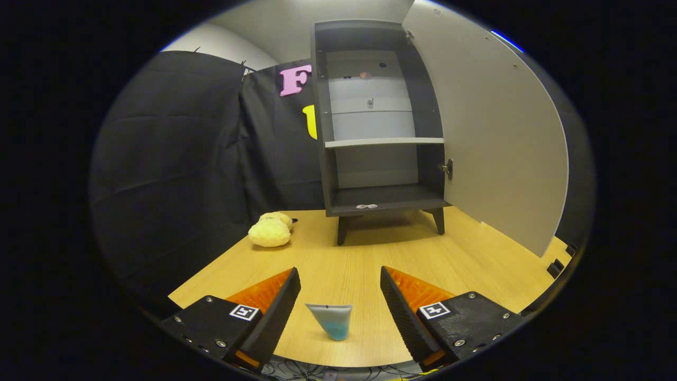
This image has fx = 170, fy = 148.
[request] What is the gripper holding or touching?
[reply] Nothing, its jaws are open and empty.
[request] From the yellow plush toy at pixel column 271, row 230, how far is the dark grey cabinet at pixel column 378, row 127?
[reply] 59.1 centimeters
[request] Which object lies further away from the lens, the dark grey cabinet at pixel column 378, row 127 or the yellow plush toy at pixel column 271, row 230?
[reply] the dark grey cabinet
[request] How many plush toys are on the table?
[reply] There is one plush toy on the table.
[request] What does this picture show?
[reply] A gripper's two open jaws reach over a wooden table with a small tube, a yellow plush toy and an open grey cabinet on it, in front of black curtains.
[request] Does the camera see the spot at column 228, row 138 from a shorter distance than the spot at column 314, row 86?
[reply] no
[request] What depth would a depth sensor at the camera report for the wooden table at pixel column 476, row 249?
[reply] 34.3 centimeters
